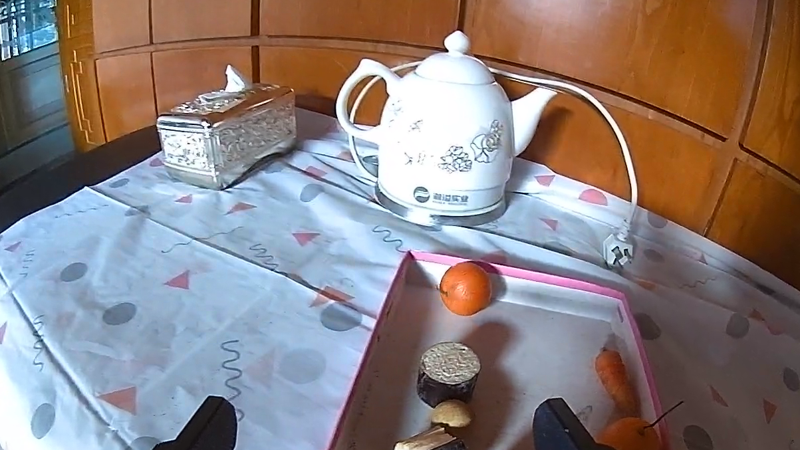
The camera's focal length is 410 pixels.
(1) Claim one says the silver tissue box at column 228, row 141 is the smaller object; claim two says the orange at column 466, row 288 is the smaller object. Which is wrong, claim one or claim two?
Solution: claim one
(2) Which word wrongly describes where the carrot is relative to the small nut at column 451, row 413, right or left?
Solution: left
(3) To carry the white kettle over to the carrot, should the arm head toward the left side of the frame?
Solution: no
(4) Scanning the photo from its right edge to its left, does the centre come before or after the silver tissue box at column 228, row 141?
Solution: before
